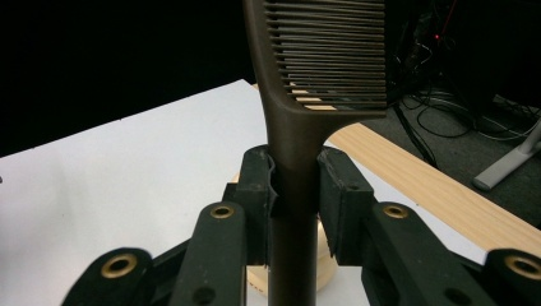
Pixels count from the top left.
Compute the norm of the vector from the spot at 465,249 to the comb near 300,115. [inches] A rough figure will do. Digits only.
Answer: 12
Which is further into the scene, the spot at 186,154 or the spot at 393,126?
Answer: spot at 393,126
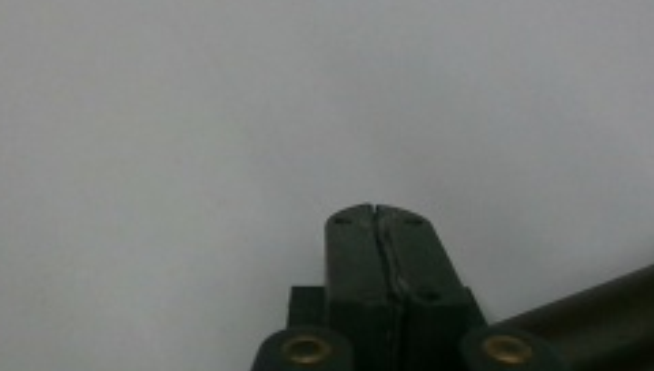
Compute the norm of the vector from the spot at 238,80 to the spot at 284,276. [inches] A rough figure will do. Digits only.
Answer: 2
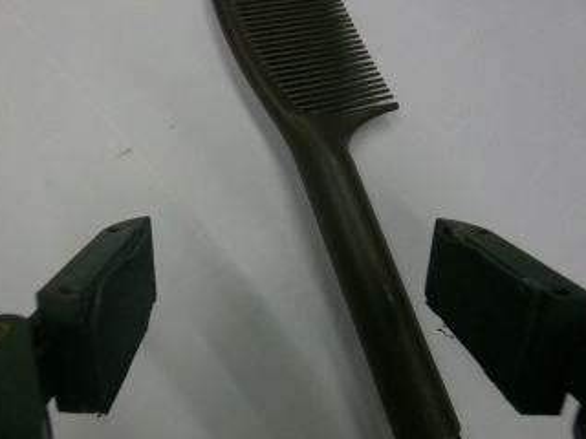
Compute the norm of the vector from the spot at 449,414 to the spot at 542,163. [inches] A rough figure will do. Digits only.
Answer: 4
